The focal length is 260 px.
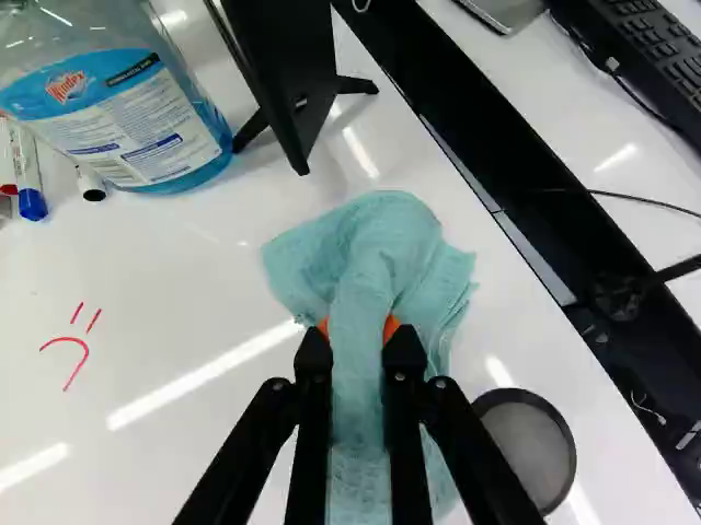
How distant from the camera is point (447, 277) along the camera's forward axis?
201 millimetres

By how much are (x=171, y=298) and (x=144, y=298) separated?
2.4 centimetres

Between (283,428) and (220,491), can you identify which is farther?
(283,428)

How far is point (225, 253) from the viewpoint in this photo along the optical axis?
9.02 inches

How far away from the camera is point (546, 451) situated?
0.624 feet

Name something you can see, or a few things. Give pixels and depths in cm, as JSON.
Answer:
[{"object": "green towel", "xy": [383, 246], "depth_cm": 15.6}, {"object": "spray bottle", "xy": [137, 120], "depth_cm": 16.8}, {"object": "round disc", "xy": [528, 451], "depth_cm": 19.0}]

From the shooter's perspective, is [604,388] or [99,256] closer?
[604,388]

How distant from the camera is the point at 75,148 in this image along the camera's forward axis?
0.562 ft

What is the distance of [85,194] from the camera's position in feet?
0.755

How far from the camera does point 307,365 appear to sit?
0.117 metres

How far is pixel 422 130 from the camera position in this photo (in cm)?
25.7

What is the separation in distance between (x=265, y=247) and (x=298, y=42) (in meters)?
0.143

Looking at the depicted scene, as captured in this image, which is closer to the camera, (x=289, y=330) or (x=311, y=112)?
(x=311, y=112)

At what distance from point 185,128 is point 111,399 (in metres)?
0.218

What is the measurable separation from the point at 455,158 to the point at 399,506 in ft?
0.865

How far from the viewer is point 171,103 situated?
173mm

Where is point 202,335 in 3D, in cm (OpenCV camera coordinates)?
(-12.9, 5.1, 21.3)

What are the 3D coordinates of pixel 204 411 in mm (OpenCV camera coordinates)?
(-120, 108, 200)
